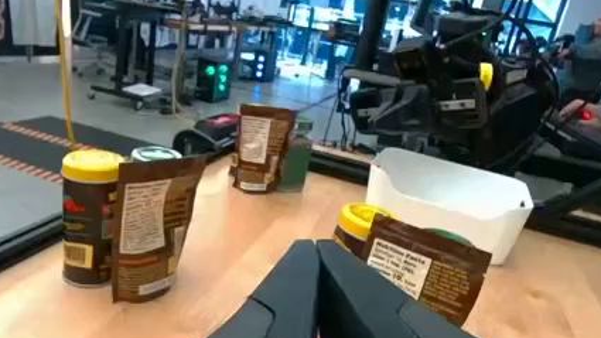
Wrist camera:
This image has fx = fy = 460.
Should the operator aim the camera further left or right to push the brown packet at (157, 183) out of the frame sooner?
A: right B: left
A
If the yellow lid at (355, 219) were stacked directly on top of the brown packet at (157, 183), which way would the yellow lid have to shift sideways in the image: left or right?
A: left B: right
A
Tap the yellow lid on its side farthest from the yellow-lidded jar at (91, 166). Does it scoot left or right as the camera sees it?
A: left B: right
A
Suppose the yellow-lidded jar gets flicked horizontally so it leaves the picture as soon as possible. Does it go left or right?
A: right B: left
B
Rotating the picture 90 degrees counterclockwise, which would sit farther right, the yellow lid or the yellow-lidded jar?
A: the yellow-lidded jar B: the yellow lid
B
